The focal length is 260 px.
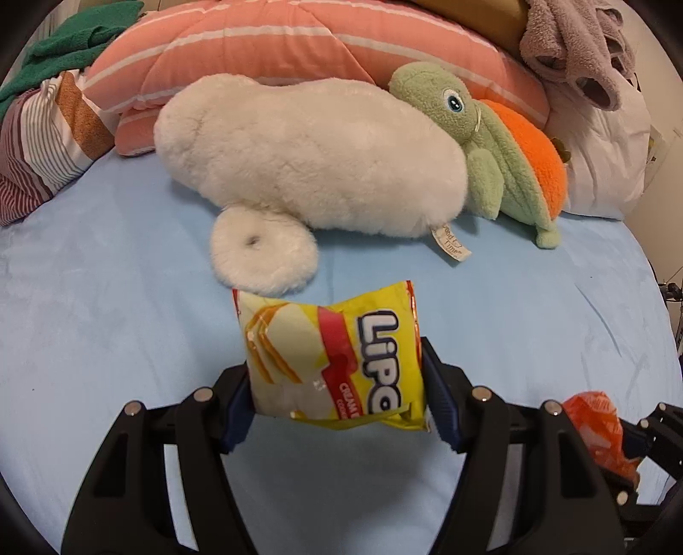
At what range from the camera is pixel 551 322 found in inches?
7.08

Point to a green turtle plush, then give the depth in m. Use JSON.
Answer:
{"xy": [503, 141], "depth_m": 0.178}

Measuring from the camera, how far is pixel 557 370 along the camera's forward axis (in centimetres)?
15.5

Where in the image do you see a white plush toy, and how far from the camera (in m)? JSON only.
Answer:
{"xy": [307, 158], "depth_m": 0.142}

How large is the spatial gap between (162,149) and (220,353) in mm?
166

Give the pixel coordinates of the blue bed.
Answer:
[106,299]

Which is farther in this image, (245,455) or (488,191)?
(488,191)

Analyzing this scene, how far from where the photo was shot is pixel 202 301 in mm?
158

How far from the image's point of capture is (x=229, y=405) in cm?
7.0

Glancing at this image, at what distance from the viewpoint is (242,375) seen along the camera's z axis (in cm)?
8.5

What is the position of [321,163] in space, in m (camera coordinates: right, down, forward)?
(-0.013, -0.067, 0.143)

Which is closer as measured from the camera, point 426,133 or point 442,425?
point 442,425

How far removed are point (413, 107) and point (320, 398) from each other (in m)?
0.201

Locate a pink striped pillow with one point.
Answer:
[299, 47]

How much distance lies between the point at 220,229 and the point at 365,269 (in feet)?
0.350

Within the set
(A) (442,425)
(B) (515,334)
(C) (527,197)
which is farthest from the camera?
(C) (527,197)

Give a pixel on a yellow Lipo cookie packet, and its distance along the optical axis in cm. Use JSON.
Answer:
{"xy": [333, 358], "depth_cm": 8.1}

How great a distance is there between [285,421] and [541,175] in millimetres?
283

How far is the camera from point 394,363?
86mm

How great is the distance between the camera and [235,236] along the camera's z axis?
0.529 ft

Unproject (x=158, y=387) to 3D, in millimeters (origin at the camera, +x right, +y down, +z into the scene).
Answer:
(-115, 68, 122)

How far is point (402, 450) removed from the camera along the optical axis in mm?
121
